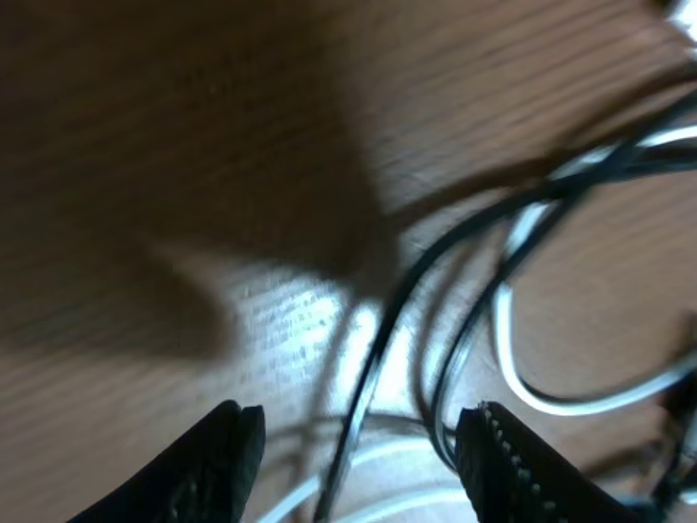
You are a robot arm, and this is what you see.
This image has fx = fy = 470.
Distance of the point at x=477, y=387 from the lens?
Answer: The point at x=477, y=387 sits about 5.1 inches away.
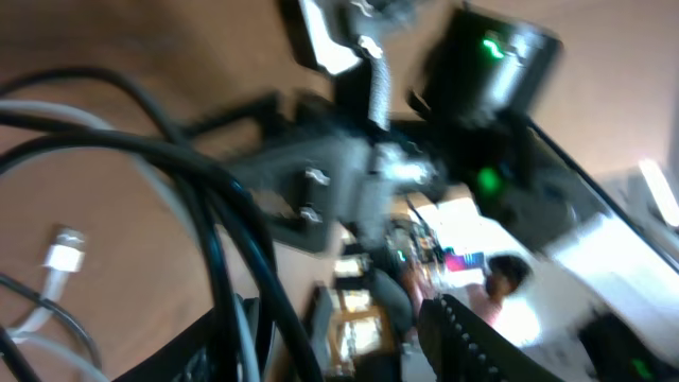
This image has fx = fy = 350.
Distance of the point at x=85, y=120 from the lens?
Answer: The point at x=85, y=120 sits about 10.1 inches away.
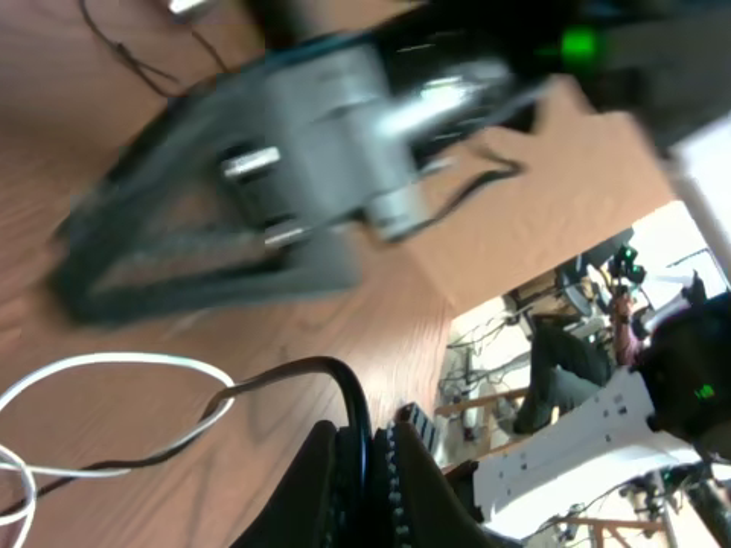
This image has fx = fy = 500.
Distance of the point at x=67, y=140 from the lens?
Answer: The point at x=67, y=140 sits about 19.2 inches away.
